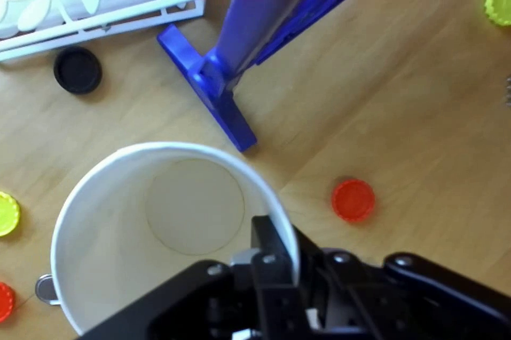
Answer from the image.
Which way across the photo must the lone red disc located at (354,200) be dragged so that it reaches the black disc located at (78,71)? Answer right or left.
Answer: left
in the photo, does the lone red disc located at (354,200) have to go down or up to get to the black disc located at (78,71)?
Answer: up
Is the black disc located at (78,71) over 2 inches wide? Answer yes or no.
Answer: no
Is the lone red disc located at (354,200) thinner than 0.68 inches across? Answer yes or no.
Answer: no
